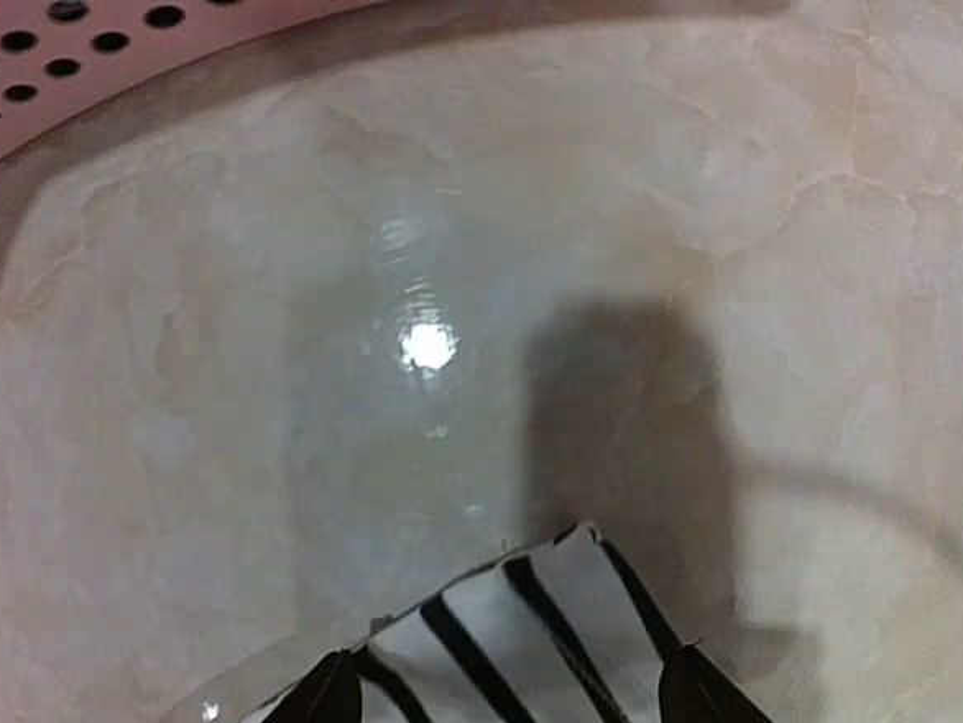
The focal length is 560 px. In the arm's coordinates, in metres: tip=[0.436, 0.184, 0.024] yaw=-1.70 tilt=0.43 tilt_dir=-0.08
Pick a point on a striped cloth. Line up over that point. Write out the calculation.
Striped cloth: at (518, 681)
Spot straight below the gripper: (511, 648)
Gap right in the image: about 0.001 m
Gap up in the image: about -0.008 m
Image right, in the arm's axes = (cos(yaw), sin(yaw)) = (cos(-1.70), sin(-1.70)) = (-0.129, -0.992)
Image up, in the arm's axes = (-sin(yaw), cos(yaw)) = (0.992, -0.129)
Move = gap right * image right + gap up * image up = 0.001 * (-0.129, -0.992) + (-0.008) * (0.992, -0.129) = (-0.008, 0.000) m
Goal = tip + move = (0.436, 0.184) + (-0.008, 0.000) = (0.428, 0.184) m
Length of the move = sqrt((-0.008)^2 + 0.000^2) = 0.008 m
Lined up to begin with (within 0.02 m)? 0.008 < 0.02, so yes
